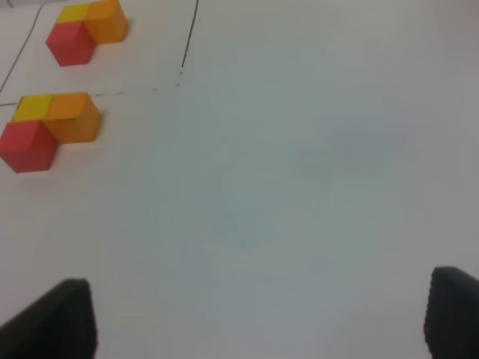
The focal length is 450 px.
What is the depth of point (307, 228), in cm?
40.2
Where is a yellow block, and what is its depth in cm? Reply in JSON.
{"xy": [32, 108], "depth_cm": 50.2}
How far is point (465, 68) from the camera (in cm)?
48.7
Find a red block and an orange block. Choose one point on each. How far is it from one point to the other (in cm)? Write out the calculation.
Red block: at (28, 146), depth: about 47.0 cm
Orange block: at (73, 117), depth: about 48.1 cm
Gap across the image: about 5.1 cm
Depth gap = 48.1 - 47.0 = 1.1 cm
Straight-line distance = sqrt(gap across the image^2 + depth gap^2) = sqrt(5.1^2 + 1.1^2) = 5.2 cm
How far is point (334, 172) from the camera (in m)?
0.435
